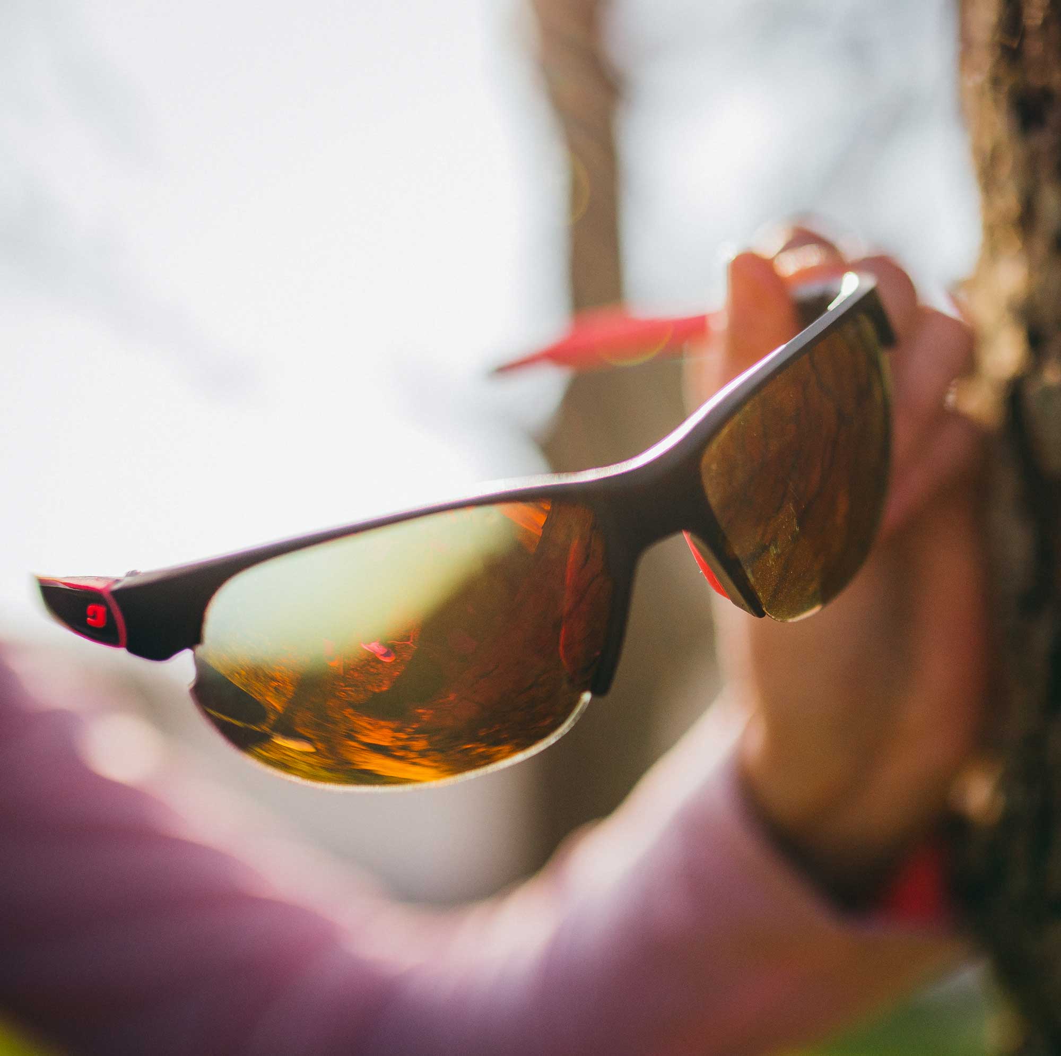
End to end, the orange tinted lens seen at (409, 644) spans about 0.063 m.
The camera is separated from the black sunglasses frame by 0.113 m.
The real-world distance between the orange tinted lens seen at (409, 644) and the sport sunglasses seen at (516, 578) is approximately 0.019 m.
